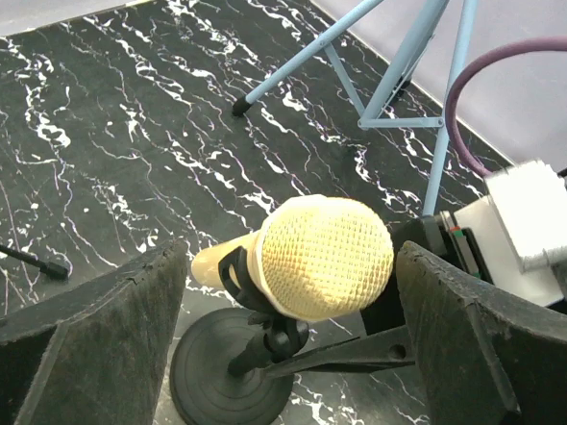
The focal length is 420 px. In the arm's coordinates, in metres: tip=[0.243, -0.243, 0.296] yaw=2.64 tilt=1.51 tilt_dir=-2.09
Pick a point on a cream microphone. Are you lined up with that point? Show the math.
Cream microphone: pixel (319, 249)
Going straight down, the gripper lands at: (289, 247)
Error right in the image ≈ 0.007 m
Error up in the image ≈ -0.005 m
Image right, in the arm's axes = (cos(yaw), sin(yaw)) = (cos(2.64), sin(2.64)) = (-0.877, 0.481)
Image up, in the arm's axes = (-sin(yaw), cos(yaw)) = (-0.481, -0.877)
Move = error right · image right + error up · image up = 0.007 · (-0.877, 0.481) + (-0.005) · (-0.481, -0.877) = (-0.004, 0.008) m
New position = tip + move = (0.243, -0.243) + (-0.004, 0.008) = (0.239, -0.235) m
Distance to move = √((-0.004)² + 0.008²) = 0.009 m
Lined up (within 0.02 m)? 0.009 < 0.02, so yes
